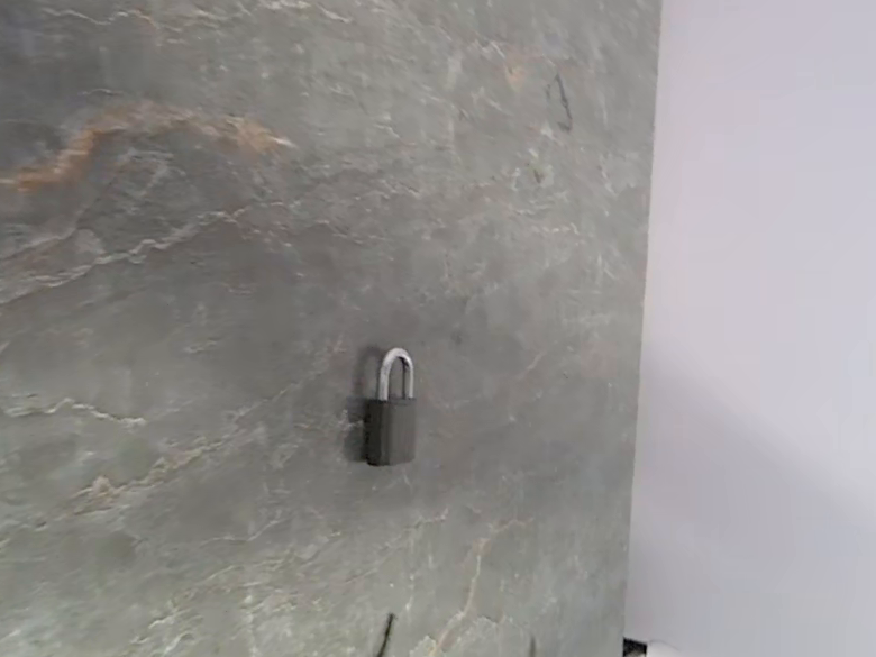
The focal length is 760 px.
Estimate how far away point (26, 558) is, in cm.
21.9
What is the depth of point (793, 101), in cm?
69.8
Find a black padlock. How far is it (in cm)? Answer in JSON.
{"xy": [388, 409], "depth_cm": 34.8}
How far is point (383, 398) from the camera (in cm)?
34.8
